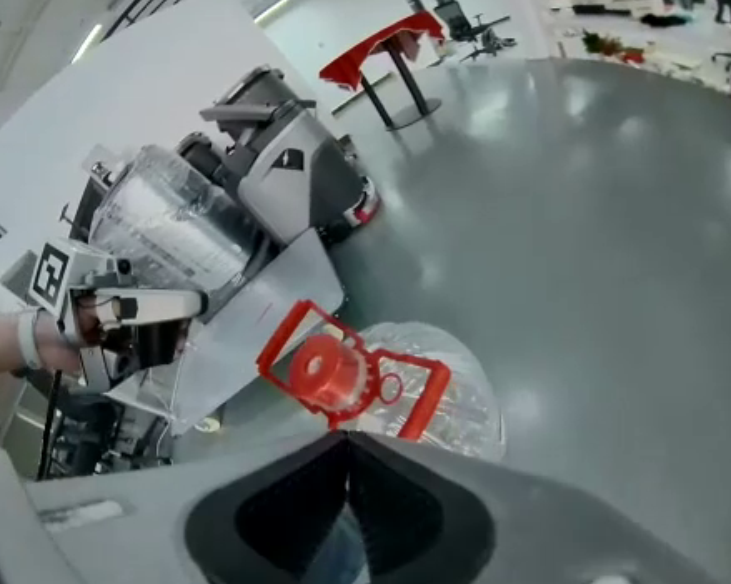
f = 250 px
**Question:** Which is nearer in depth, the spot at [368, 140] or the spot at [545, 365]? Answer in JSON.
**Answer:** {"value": "spot at [545, 365]"}

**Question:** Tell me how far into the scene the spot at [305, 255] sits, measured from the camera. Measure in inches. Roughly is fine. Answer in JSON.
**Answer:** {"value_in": 43}

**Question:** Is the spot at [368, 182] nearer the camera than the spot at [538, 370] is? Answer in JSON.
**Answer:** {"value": false}

